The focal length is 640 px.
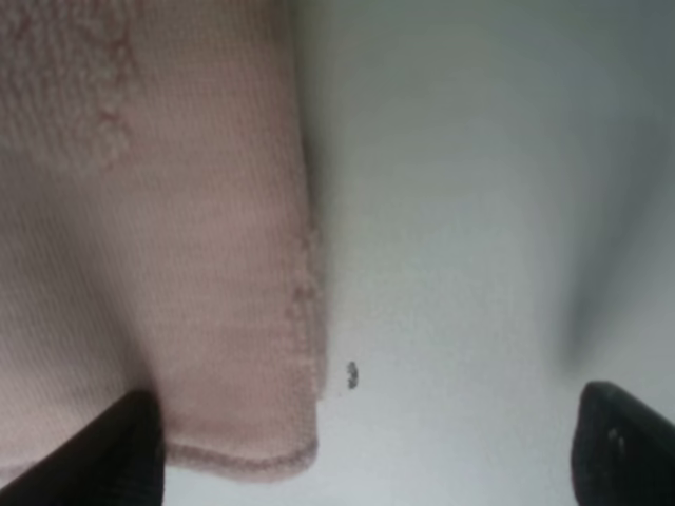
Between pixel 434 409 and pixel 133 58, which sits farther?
pixel 434 409

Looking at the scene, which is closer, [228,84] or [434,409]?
[228,84]

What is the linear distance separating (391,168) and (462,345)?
0.133 ft

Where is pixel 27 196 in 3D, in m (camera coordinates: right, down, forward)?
(-0.052, -0.009, 0.108)

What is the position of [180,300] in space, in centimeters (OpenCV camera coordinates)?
(-2.8, 0.9, 11.7)

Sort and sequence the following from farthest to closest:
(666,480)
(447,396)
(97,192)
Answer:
1. (447,396)
2. (97,192)
3. (666,480)

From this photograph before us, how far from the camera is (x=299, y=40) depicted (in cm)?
10.5

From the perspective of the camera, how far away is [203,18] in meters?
0.10

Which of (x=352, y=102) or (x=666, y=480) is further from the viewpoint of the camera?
(x=352, y=102)

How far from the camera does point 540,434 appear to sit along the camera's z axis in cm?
13.9

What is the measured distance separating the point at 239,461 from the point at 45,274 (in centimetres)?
5.0

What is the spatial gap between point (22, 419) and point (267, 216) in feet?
0.21

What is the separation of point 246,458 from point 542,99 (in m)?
0.09

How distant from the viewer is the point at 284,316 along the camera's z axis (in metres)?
0.12

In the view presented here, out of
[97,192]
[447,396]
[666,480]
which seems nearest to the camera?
[666,480]

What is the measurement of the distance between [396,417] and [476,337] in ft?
0.08

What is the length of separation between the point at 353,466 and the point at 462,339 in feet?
0.13

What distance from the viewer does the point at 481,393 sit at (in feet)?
0.44

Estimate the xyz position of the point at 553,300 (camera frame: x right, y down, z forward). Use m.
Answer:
(0.042, 0.010, 0.125)

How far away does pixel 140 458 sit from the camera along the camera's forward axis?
98 millimetres

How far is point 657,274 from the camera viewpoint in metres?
0.12

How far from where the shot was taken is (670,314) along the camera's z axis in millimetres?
126

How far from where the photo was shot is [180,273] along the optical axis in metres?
0.12
